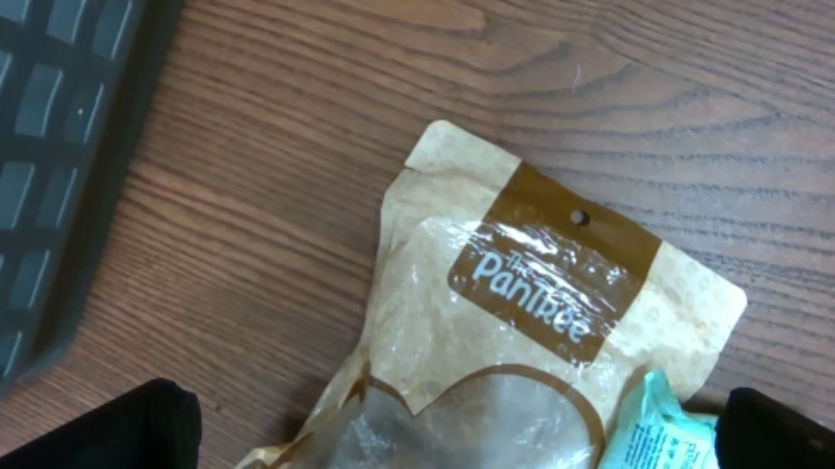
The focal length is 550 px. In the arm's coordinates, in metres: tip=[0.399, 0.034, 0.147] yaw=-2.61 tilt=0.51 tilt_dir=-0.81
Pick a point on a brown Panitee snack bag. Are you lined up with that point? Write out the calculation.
Brown Panitee snack bag: pixel (539, 302)
Where the gripper would land: (490, 314)
Offset right in the image ≈ 0.019 m
Offset up in the image ≈ 0.005 m
Image right, in the arm's axes = (cos(yaw), sin(yaw)) = (cos(-2.61), sin(-2.61)) = (-0.862, -0.507)
Image up, in the arm's axes = (-sin(yaw), cos(yaw)) = (0.507, -0.862)
Move = offset right × image right + offset up × image up = 0.019 × (-0.862, -0.507) + 0.005 × (0.507, -0.862) = (-0.014, -0.014) m
Target = tip + move = (0.399, 0.034) + (-0.014, -0.014) = (0.385, 0.020) m
Distance to move = √((-0.014)² + (-0.014)²) = 0.01980 m
Lined up (within 0.02 m)? 0.01980 < 0.02, so yes
